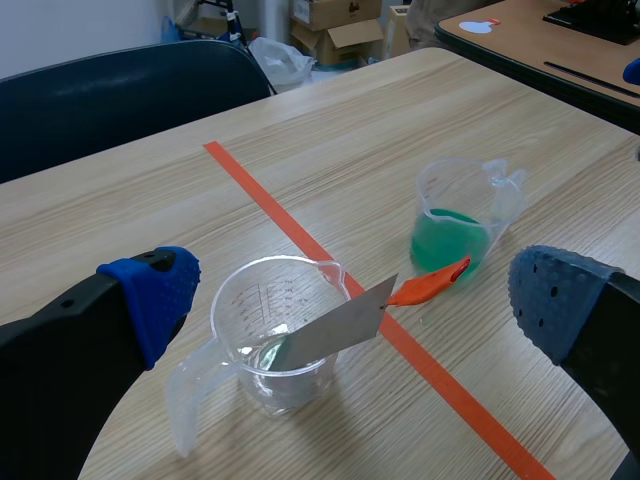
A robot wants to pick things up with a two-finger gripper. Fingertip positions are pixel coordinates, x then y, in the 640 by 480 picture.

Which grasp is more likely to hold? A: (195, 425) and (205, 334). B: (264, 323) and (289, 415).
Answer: B

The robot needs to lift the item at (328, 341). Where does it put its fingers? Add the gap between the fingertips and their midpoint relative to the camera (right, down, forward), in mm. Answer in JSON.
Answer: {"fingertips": [[151, 397], [245, 357]], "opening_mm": 63, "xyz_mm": [-81, 85, 259]}

